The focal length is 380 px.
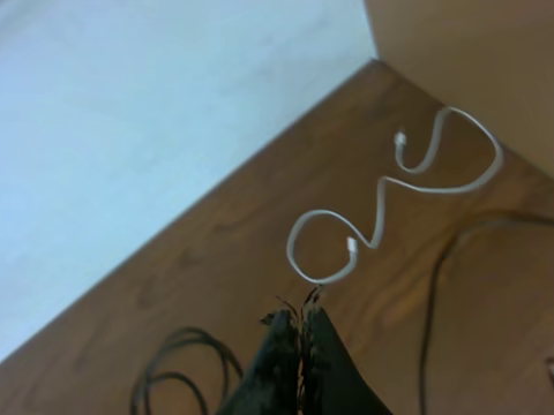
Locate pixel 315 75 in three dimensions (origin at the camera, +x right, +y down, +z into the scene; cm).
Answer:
(6.2, -21.0, 59.2)

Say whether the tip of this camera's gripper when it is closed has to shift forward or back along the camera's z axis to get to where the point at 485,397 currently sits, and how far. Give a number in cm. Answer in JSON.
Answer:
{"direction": "forward", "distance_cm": 28.8}

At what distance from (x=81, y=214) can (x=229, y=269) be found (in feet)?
0.74

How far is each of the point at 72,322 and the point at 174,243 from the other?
22.1 cm

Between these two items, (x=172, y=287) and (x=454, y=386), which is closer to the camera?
(x=454, y=386)

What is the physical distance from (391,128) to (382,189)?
0.10 meters

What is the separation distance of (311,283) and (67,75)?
38.2cm

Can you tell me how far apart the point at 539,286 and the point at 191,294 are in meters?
0.46

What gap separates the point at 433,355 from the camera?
41.7 cm

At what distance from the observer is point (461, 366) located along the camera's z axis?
15.85 inches

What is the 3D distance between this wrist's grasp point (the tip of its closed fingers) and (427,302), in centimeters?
39.8

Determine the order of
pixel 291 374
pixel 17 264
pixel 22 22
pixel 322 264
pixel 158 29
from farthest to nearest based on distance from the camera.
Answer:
1. pixel 17 264
2. pixel 322 264
3. pixel 158 29
4. pixel 22 22
5. pixel 291 374

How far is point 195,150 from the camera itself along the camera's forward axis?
57.1 centimetres

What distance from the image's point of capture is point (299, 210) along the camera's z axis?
22.15 inches

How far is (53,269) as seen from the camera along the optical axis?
1.919 feet

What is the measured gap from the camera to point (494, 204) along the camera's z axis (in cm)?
45.8

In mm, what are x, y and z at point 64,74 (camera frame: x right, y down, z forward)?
(-231, -145, 412)

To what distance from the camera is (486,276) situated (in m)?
0.43

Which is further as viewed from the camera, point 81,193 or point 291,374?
point 81,193

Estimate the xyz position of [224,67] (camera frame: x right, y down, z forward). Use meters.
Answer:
(-0.070, -0.188, 0.504)

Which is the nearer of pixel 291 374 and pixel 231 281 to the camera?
pixel 291 374

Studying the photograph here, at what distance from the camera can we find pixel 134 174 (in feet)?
1.79

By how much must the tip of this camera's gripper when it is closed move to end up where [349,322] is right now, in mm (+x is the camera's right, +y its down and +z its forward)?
(88, 110, 373)

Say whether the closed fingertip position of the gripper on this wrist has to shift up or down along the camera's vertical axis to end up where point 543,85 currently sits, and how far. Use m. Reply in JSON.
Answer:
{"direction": "up", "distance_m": 0.155}

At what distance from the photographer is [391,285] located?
466 mm

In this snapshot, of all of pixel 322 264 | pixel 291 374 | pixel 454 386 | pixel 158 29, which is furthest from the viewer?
pixel 322 264
